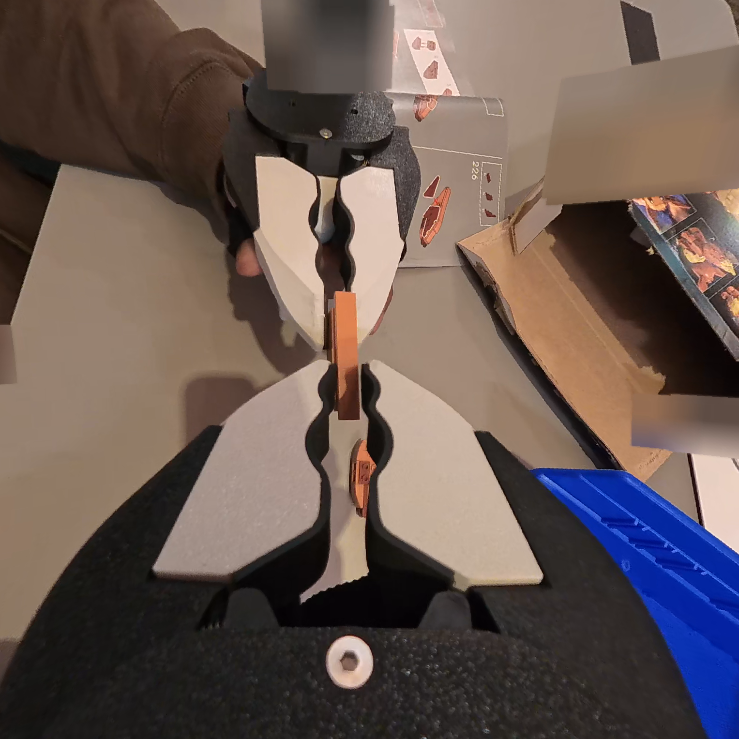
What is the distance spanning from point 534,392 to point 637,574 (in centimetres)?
15.3

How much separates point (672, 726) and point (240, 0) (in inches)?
21.44

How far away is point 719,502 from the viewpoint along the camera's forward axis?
354 mm

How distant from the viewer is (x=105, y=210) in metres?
0.294

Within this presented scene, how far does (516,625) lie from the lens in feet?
0.186

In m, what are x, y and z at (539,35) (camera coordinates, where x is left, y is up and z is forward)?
(-0.197, 0.386, 0.490)

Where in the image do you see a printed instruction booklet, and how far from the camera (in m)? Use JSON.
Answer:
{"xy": [454, 167], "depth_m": 0.362}

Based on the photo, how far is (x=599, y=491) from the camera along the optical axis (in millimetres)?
241

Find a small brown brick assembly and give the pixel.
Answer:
[362,474]

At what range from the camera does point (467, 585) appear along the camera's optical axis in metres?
0.062

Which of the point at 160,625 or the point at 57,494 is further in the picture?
the point at 57,494

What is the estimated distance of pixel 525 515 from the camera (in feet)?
0.246

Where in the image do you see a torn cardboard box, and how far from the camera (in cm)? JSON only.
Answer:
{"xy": [590, 328], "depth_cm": 37.6}

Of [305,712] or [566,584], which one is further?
[566,584]

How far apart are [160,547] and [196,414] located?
221 millimetres

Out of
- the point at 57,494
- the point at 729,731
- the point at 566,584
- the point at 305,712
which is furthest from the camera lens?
the point at 729,731

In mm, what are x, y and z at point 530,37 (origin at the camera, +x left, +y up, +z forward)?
(-184, 380, 484)

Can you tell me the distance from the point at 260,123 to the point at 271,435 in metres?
0.158

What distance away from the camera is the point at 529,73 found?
0.466 m

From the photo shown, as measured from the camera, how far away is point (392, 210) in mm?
182
